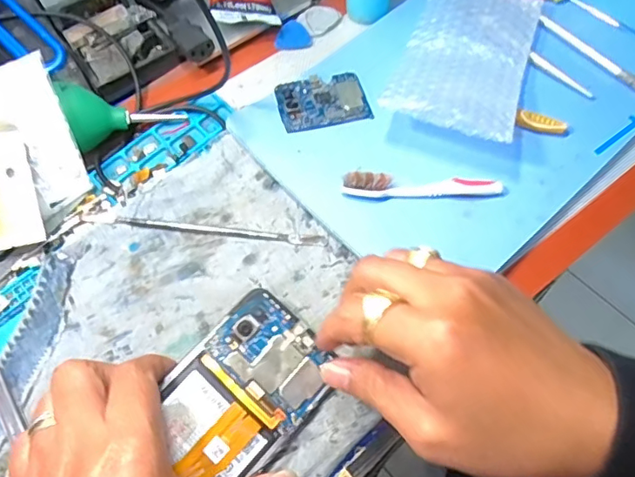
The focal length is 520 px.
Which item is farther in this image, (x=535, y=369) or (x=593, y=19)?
(x=593, y=19)

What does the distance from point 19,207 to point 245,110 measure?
16.4cm

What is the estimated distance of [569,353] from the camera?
233mm

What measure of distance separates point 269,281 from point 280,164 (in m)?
0.09

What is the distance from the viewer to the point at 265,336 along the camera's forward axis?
30.0cm

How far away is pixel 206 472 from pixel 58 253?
0.17m

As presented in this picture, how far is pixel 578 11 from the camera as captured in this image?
43.2cm

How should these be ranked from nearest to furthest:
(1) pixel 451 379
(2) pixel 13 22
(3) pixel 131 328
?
(1) pixel 451 379 < (3) pixel 131 328 < (2) pixel 13 22

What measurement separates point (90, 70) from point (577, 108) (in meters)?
0.37

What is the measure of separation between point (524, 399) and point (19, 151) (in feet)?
1.05

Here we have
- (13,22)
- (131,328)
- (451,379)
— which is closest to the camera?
(451,379)

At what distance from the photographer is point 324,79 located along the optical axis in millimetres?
403

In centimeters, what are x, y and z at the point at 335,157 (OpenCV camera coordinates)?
(1.3, -5.7, 36.9)

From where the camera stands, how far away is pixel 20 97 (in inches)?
12.98

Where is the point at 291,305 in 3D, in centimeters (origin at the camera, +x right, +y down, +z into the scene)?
(-1.6, 4.1, 32.5)

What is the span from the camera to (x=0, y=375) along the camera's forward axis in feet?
1.02

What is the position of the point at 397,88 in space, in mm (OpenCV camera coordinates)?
(54, -101, 350)

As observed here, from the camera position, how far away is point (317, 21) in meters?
0.44

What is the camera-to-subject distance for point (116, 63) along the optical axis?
0.41 metres

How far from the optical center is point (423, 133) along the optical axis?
380 millimetres

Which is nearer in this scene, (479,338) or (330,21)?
(479,338)

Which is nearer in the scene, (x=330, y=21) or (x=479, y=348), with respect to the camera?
(x=479, y=348)

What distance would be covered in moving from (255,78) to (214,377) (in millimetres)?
241
